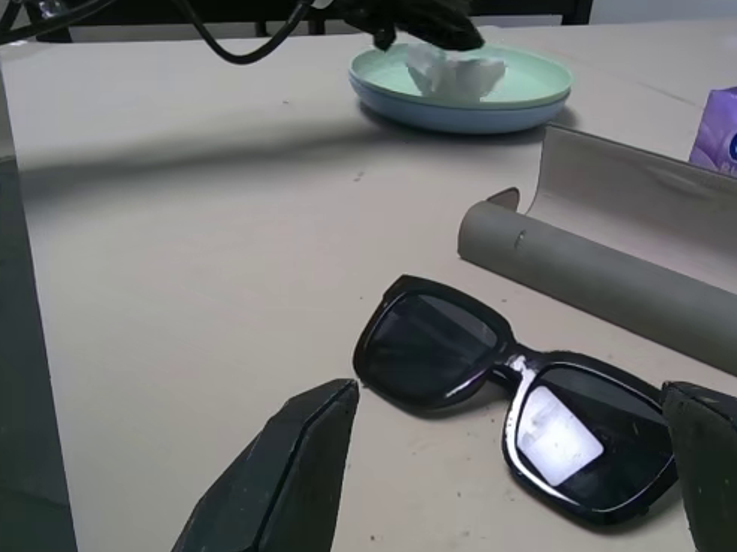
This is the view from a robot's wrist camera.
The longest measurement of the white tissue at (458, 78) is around 7.1 centimetres.
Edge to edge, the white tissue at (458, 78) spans 3.4 centimetres.
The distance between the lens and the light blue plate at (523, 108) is 43.6 centimetres.
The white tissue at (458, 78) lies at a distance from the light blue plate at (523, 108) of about 5.6 centimetres.
